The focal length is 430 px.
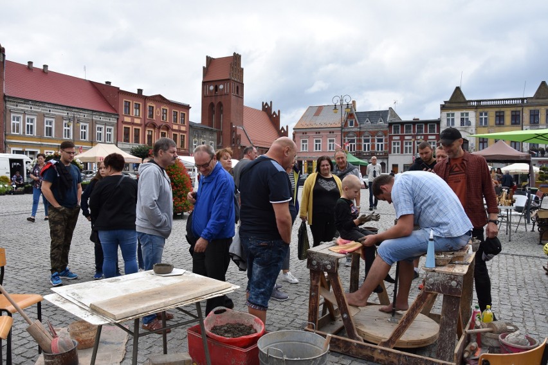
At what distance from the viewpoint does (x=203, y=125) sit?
6356 centimetres

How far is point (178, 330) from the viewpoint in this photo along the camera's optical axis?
4266 mm

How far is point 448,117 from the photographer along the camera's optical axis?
175 ft

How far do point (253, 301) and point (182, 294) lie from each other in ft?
3.94

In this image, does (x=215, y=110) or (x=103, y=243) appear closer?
(x=103, y=243)

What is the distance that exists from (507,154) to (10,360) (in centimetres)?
1562

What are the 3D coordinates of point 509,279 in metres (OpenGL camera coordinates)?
(3.48, -1.43, -6.33)

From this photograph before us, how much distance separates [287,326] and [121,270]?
3.26 m

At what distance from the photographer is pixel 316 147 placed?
62062 millimetres

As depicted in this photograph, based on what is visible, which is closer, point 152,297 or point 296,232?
point 152,297

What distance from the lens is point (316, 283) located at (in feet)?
12.5

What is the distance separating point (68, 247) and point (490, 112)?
181 feet

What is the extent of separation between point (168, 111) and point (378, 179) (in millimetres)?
52950

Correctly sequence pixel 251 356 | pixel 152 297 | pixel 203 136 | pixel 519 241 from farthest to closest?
pixel 203 136 → pixel 519 241 → pixel 251 356 → pixel 152 297

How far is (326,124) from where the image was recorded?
61.6 metres

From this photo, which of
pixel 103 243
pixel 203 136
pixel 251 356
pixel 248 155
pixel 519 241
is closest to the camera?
pixel 251 356

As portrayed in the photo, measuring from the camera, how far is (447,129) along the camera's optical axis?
4.59 metres

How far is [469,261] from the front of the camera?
11.4ft

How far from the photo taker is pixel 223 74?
6931cm

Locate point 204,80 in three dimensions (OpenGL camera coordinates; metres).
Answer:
(-11.39, 16.80, -70.69)

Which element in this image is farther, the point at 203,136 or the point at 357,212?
the point at 203,136

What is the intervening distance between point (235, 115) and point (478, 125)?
34.8m

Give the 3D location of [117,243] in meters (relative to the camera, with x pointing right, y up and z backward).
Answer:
(-1.80, -0.70, -4.92)
